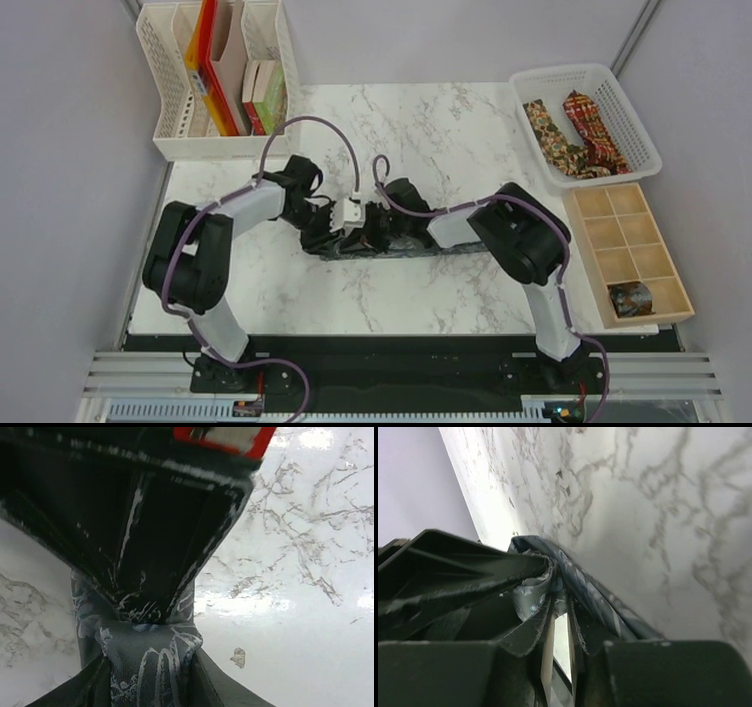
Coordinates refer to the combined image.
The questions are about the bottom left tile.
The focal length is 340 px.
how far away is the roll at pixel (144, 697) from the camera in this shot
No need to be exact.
126 mm

